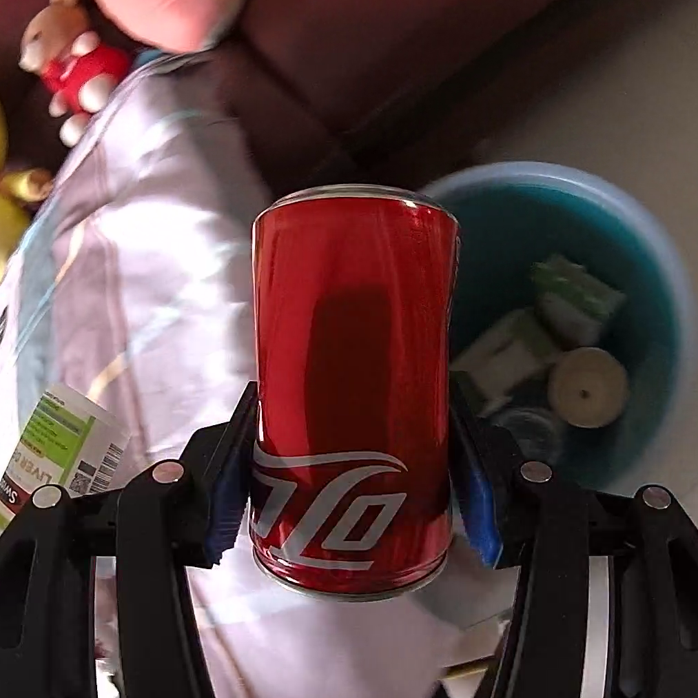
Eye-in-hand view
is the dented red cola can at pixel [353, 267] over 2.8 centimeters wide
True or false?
True.
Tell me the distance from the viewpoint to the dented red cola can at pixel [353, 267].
8.4 centimeters.
